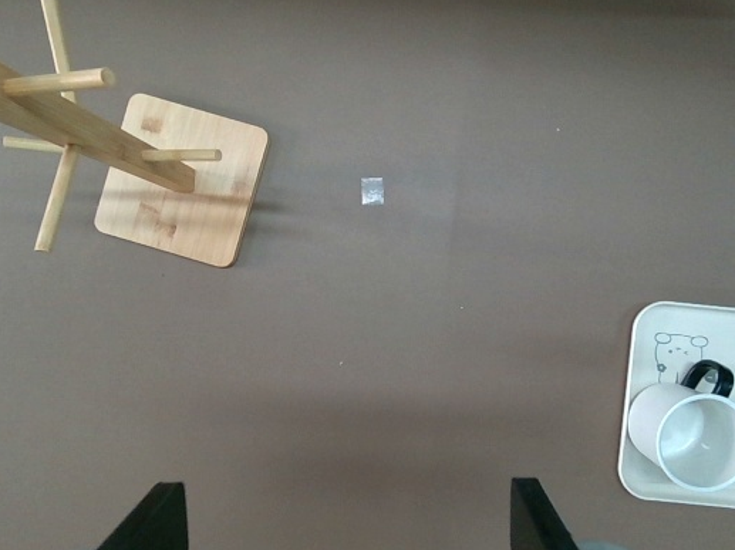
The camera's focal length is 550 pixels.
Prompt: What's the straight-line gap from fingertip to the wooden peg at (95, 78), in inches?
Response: The gap from the gripper tips to the wooden peg at (95, 78) is around 9.7 inches.

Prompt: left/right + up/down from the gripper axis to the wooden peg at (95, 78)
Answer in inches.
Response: To center the wooden peg at (95, 78) on the tool axis, the gripper moves 5.5 inches to the left and 6.2 inches up.

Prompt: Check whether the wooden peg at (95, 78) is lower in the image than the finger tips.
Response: No.

